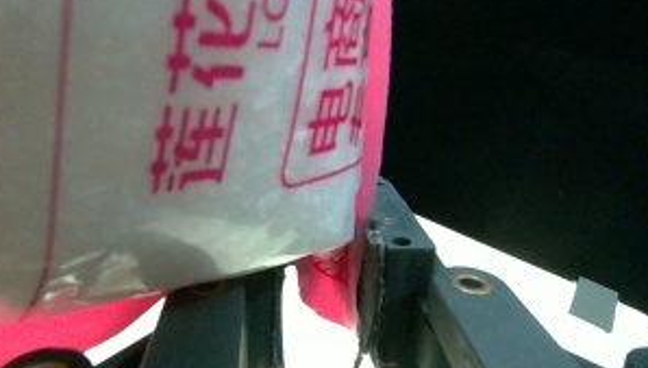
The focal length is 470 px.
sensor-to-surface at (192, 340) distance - 0.059 m.
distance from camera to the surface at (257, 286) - 0.077 m.
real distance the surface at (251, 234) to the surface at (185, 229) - 0.010 m.
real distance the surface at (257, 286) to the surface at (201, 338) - 0.018 m.
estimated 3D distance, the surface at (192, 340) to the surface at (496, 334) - 0.040 m.
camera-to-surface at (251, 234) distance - 0.066 m.
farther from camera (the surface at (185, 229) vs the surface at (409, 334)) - The surface at (409, 334).
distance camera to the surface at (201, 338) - 0.060 m.
